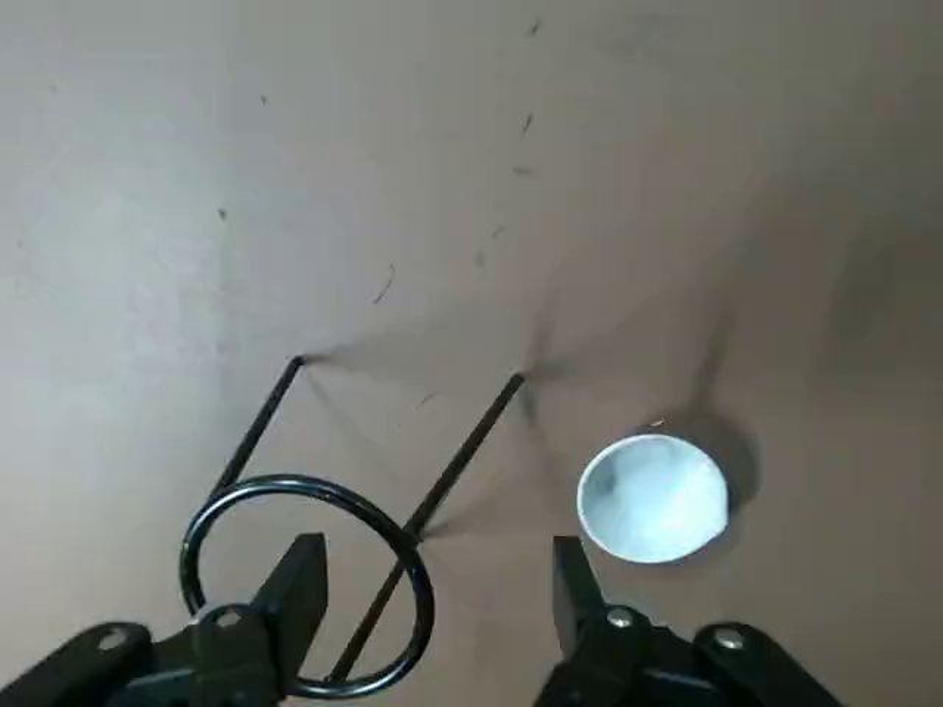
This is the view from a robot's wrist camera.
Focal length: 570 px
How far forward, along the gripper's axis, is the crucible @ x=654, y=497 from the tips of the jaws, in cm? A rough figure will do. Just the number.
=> 11
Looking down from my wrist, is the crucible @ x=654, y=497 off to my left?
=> no
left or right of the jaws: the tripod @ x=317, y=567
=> left
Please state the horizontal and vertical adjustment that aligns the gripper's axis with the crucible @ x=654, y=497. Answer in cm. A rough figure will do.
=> right: 9 / down: 3
